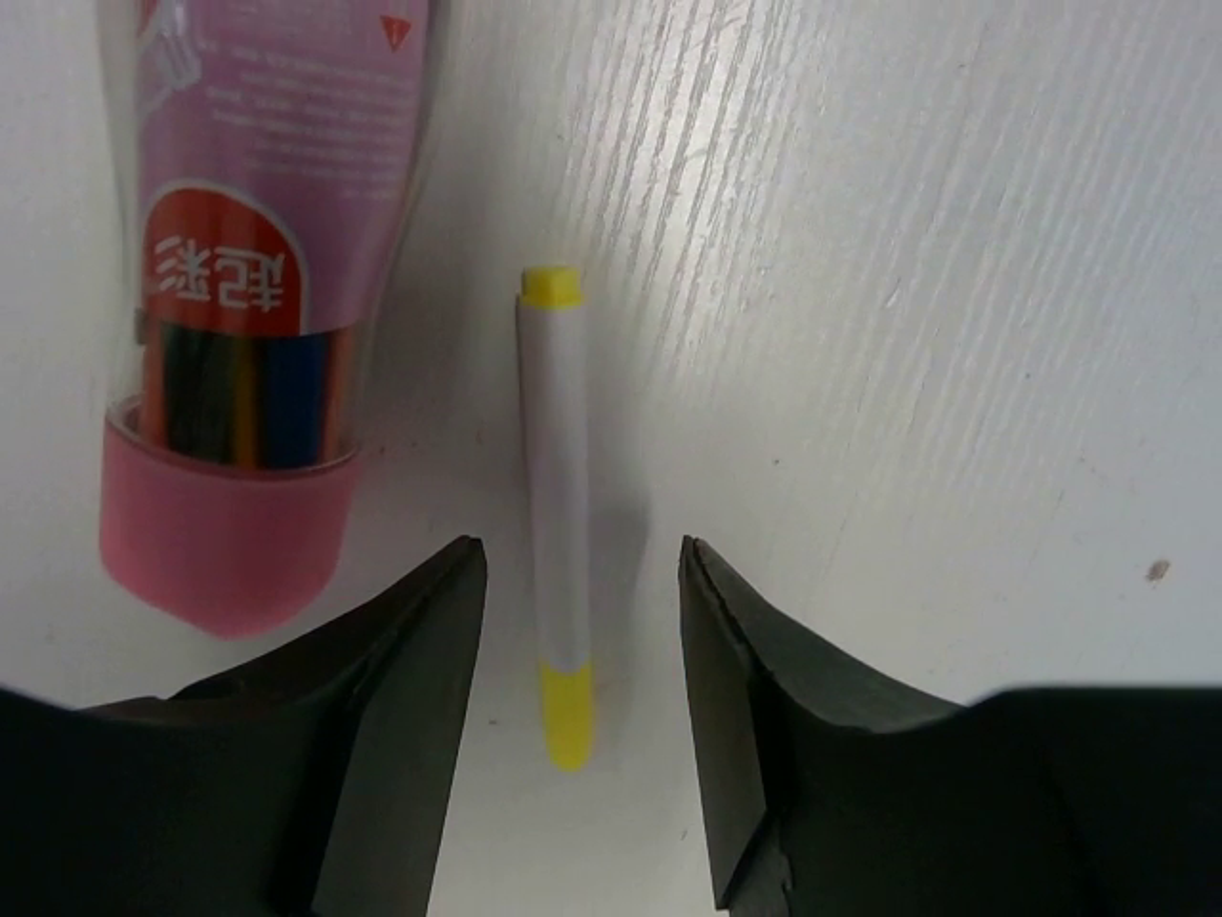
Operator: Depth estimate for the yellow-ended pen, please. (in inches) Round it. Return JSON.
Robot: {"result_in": 6}
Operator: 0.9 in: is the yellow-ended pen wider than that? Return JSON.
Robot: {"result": false}
